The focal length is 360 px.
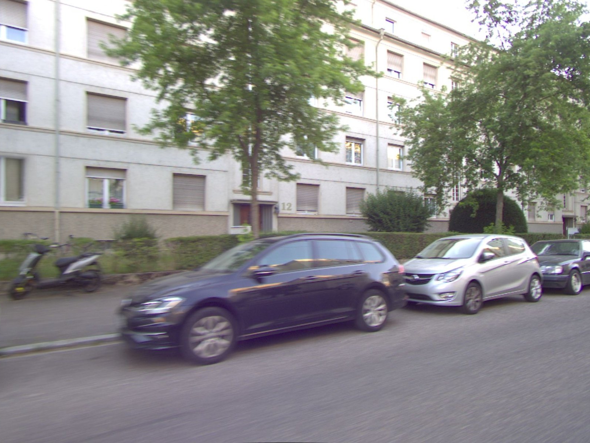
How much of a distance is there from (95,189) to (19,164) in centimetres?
281

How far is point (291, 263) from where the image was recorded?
5583 millimetres

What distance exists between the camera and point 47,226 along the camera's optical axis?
558 inches

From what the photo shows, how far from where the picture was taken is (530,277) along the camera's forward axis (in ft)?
26.8

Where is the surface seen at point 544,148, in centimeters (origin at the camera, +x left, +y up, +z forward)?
(-943, 265, 1396)

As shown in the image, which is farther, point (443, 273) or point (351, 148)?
point (351, 148)

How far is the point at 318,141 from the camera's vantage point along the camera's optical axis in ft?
34.6

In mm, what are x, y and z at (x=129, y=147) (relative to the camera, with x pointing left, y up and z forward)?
(7274, 3133, 15819)

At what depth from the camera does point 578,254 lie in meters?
9.70

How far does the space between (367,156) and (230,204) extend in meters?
9.83

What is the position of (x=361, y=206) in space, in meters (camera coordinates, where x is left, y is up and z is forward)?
(-3.41, 0.73, 18.70)

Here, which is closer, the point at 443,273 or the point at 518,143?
the point at 443,273

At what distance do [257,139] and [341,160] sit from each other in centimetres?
1276

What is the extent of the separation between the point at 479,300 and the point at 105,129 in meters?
15.4

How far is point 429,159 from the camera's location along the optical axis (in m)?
16.6

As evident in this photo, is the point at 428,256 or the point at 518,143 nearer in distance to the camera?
the point at 428,256

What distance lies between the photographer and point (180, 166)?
17.0 meters

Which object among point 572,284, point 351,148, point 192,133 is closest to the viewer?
point 192,133

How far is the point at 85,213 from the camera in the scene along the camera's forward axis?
1488 cm

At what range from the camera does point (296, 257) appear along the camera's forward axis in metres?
5.49

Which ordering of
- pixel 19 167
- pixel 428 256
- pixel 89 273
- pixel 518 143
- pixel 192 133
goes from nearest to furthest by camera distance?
1. pixel 428 256
2. pixel 89 273
3. pixel 192 133
4. pixel 19 167
5. pixel 518 143

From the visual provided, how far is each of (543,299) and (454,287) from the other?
2.73 meters

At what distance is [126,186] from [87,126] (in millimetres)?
2818
